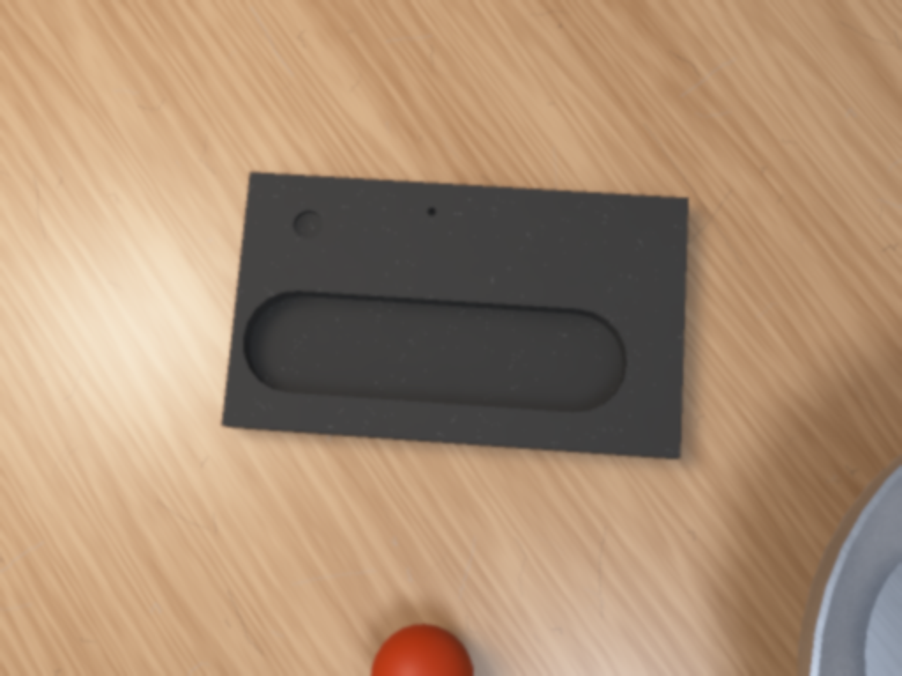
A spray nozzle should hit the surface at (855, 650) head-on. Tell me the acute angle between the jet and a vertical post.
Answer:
39 degrees.
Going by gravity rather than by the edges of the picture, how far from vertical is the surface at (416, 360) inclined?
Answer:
90 degrees.
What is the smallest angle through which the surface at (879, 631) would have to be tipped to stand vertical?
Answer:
90 degrees.
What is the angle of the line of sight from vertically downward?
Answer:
9 degrees.
